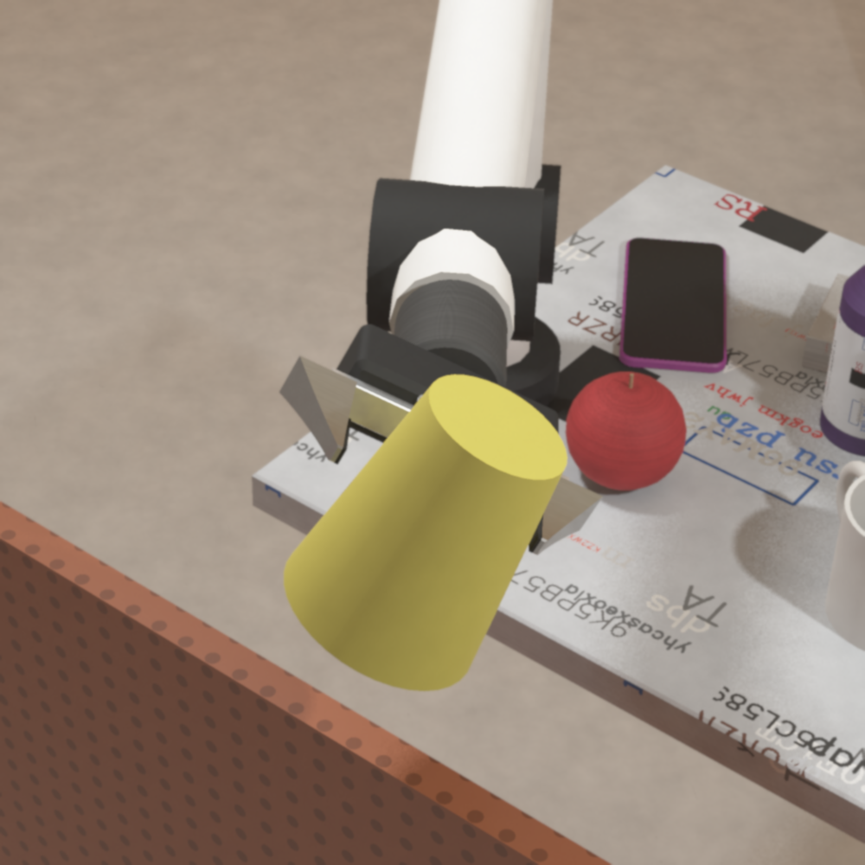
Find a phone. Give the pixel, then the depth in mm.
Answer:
(674,305), 1568 mm

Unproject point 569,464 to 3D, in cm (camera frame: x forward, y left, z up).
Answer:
(143.8, -9.1, -2.2)

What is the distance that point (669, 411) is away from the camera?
138.3 cm

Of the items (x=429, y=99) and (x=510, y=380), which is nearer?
(x=429, y=99)

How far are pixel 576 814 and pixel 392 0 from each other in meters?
1.866

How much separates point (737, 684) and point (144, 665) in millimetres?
392

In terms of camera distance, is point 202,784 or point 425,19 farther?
point 425,19

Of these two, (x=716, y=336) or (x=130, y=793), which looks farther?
(x=716, y=336)

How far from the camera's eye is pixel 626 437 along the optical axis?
4.495 ft

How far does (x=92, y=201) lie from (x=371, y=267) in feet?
7.408

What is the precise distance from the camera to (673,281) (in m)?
1.592

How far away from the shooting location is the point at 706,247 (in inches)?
64.07

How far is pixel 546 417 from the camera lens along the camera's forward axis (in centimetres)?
98.3

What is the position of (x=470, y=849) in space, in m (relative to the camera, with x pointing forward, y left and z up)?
(0.965, -0.017, -0.186)

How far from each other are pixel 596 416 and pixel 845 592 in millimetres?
196

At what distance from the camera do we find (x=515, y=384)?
144.9 centimetres

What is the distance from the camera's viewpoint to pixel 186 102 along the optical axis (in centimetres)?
349.2

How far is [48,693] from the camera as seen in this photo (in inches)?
44.95
